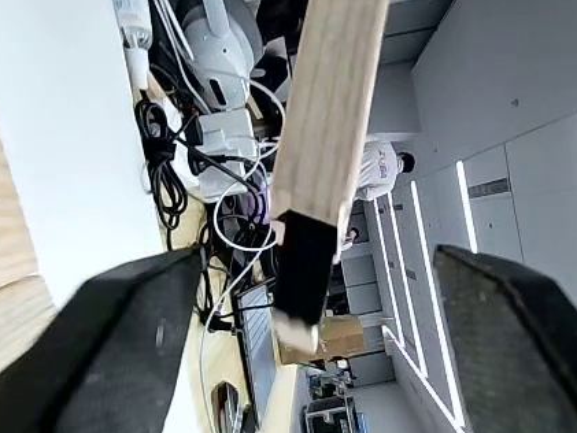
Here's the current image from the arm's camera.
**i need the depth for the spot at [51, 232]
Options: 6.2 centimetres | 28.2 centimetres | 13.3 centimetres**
28.2 centimetres

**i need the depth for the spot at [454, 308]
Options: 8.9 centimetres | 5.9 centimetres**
8.9 centimetres

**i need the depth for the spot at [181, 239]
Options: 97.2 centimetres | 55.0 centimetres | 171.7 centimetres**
55.0 centimetres

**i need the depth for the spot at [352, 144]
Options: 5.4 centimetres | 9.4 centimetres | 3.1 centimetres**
9.4 centimetres

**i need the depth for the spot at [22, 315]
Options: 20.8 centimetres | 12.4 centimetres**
20.8 centimetres

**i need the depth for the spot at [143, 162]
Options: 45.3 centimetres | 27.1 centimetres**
45.3 centimetres

